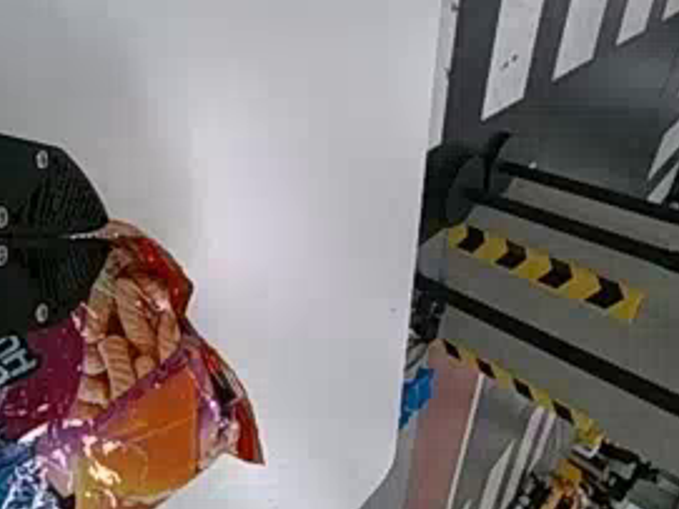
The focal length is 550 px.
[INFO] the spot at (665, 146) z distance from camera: 621.3 cm
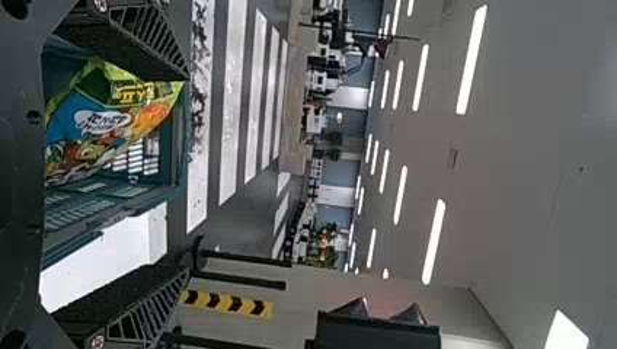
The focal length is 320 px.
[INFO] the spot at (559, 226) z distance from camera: 208.8 cm
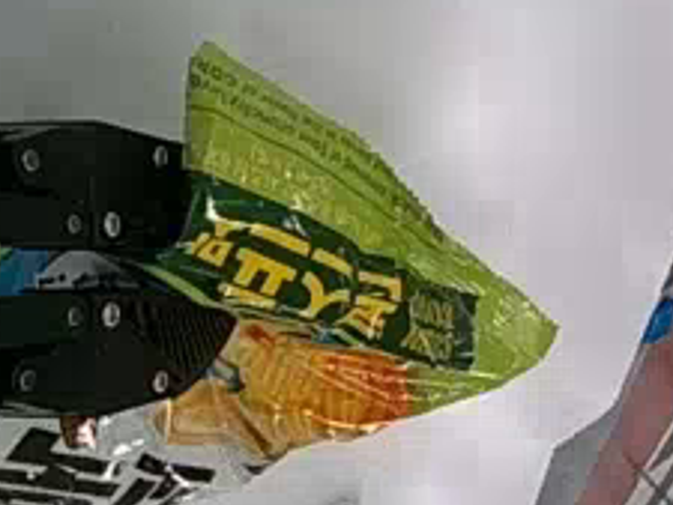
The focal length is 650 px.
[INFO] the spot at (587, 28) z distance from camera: 30.5 cm
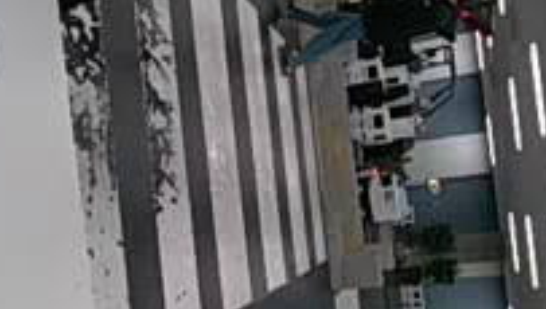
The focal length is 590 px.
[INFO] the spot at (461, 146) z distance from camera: 1380.2 cm
